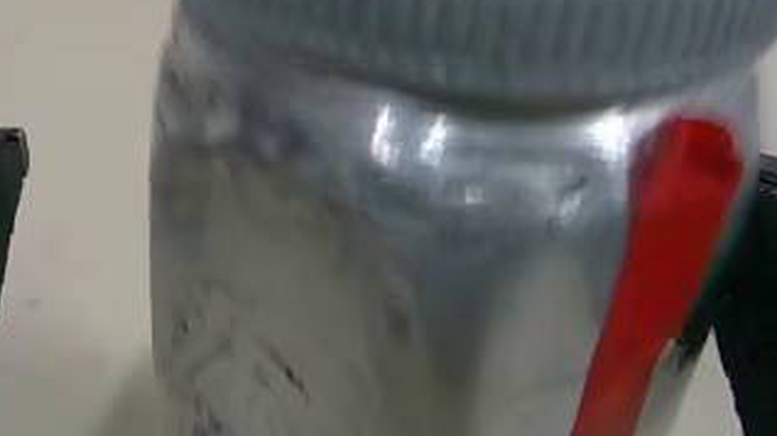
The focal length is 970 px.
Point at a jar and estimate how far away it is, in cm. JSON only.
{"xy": [476, 18], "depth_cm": 5.7}
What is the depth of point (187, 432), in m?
0.085
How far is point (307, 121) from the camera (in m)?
0.064
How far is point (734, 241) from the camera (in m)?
0.068
